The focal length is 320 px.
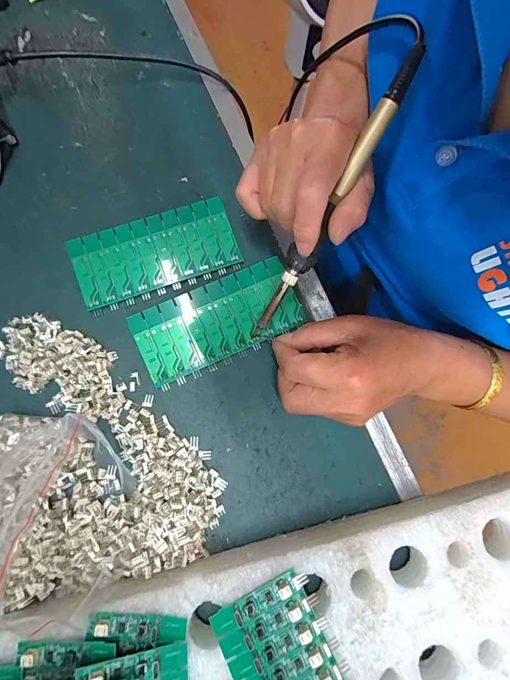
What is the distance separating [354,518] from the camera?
248mm

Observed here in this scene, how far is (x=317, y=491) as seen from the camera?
260 mm

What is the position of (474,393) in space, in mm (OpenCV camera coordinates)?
(166, 41, 244)

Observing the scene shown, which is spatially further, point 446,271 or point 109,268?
point 109,268

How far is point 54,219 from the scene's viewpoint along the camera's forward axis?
0.956 ft

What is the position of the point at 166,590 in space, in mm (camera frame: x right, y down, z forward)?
(-58, 166, 212)

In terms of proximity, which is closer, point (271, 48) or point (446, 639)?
point (446, 639)

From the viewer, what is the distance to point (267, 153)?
221mm

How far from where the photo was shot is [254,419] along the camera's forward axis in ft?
0.882

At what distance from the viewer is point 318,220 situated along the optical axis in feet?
0.674

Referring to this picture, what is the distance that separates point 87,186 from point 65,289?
0.332ft

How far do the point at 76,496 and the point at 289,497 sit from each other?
6.38 inches

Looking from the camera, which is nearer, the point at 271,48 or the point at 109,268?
the point at 109,268

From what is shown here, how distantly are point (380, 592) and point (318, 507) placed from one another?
6.5 centimetres

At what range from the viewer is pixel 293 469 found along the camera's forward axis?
262mm

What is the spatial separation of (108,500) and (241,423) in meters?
0.117

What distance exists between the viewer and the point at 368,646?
8.28 inches

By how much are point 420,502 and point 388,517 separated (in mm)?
32

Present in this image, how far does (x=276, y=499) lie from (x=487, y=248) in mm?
237

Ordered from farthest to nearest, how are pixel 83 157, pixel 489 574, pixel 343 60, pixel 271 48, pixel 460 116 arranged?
1. pixel 271 48
2. pixel 83 157
3. pixel 343 60
4. pixel 489 574
5. pixel 460 116

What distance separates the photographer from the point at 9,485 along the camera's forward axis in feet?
0.790

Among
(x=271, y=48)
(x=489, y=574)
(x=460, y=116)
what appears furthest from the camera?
(x=271, y=48)

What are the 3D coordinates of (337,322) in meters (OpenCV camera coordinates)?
(0.063, -0.013, 0.243)
